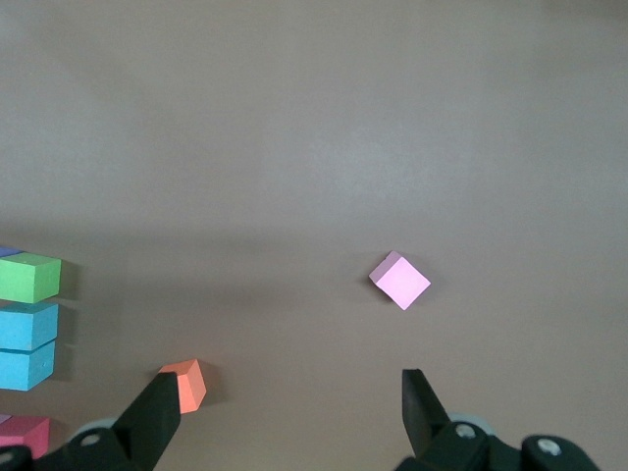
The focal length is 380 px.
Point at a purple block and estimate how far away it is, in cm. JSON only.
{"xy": [5, 250], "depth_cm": 60.0}
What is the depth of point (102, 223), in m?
0.61
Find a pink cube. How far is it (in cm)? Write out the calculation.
Location: (395, 277)
Opposite edges: (381, 263), (417, 296)
Apparent size = sqrt((417 - 381)**2 + (296 - 263)**2) = 49 px
True size ~ 7.5 cm
Depth = focal length * true size / apparent size = 380 * 7.5 / 49 = 58.2 cm
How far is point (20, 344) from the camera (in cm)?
57.1
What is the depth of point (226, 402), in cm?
65.4
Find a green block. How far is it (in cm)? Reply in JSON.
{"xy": [29, 275], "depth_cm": 55.8}
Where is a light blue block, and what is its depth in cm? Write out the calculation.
Location: (26, 324)
Opposite edges: (29, 303), (29, 350)
Apparent size = 350 - 303 = 47 px
True size ~ 7.2 cm
Depth = focal length * true size / apparent size = 380 * 7.2 / 47 = 58.2 cm
